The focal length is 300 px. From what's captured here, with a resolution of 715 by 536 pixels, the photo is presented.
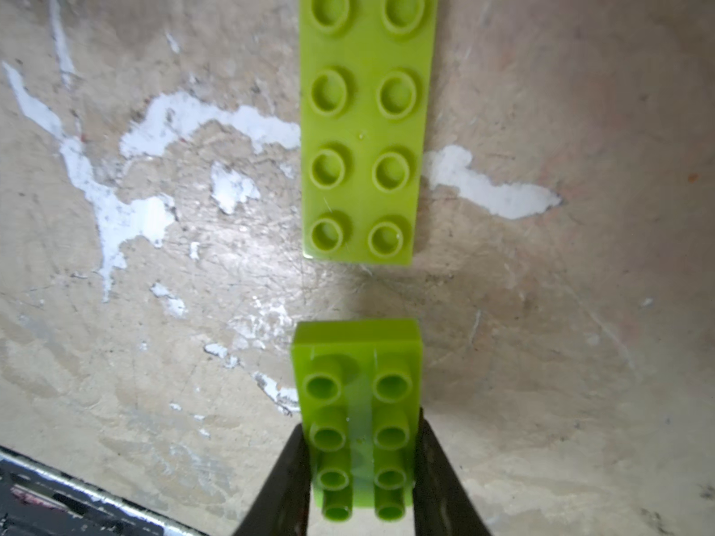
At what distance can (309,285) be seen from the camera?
10.1cm

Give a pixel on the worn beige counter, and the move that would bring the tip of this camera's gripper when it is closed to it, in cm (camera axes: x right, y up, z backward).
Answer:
[602,278], offset (7.4, 4.7, 0.4)

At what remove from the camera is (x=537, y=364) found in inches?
4.02

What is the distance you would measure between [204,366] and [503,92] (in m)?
0.13

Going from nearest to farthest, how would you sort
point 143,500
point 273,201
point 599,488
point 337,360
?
point 337,360, point 273,201, point 599,488, point 143,500

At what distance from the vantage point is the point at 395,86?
0.07m

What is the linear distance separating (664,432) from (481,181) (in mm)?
107

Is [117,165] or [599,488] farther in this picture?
[599,488]

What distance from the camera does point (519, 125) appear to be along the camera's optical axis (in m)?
0.08

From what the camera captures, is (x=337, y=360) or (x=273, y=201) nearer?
(x=337, y=360)

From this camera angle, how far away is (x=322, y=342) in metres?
0.07

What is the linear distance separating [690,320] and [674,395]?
0.03 meters

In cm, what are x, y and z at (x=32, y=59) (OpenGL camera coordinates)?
(-9.5, 5.7, -8.7)

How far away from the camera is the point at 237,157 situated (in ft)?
0.30

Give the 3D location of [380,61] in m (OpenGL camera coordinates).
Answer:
(0.005, 0.045, -0.070)

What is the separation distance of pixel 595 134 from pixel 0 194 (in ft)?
0.61

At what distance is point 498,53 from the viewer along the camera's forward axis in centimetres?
7.7

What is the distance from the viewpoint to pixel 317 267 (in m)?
0.10
